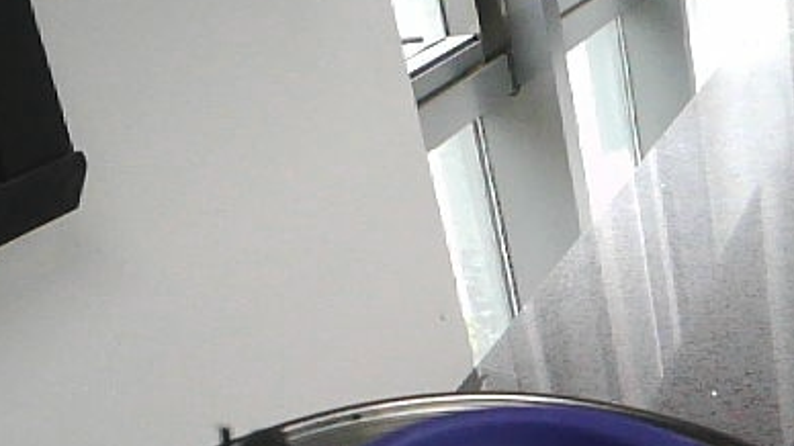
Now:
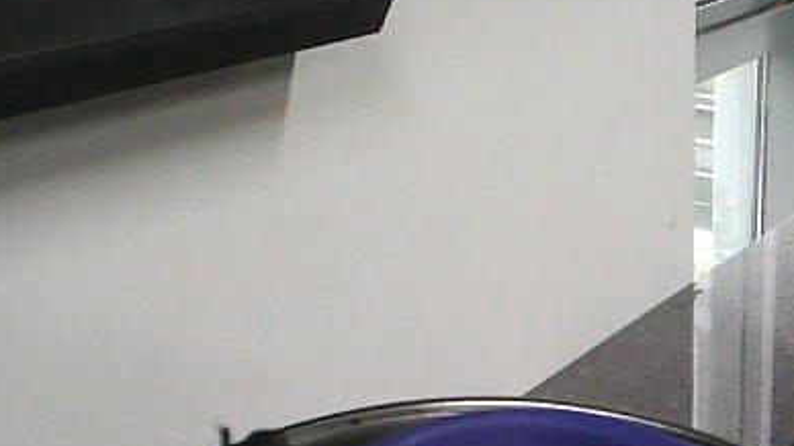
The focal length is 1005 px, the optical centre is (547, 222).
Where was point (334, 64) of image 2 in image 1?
[25, 252]
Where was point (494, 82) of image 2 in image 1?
[220, 224]
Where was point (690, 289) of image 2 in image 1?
[475, 376]
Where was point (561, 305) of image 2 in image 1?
hidden
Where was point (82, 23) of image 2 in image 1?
out of view
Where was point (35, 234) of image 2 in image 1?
out of view
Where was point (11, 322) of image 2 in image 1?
out of view
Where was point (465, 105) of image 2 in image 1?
[193, 256]
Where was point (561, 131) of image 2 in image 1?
[306, 255]
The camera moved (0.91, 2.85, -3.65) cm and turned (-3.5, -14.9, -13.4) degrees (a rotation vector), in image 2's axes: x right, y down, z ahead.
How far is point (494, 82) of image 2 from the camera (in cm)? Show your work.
In image 1: (220, 224)
Lens distortion: small
Corrected for the turn = (220, 224) rotated by (3.5, 14.9, 13.4) degrees = (504, 121)
Disparity in y = 121 - 82 = 39 px
Pixels from centre = 121 - 222 = -101 px
Depth = (focal length * move down - pixels from centre * move ahead) / disparity = (1005 * 2.85 - (-101) * (-3.65)) / 39 = (2864.25 - 368.65) / 39 = 2495.6 / 39 = 64.0 cm
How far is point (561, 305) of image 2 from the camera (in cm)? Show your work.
In image 1: hidden, so can't triangulate
Depth ≈ 75.4 cm
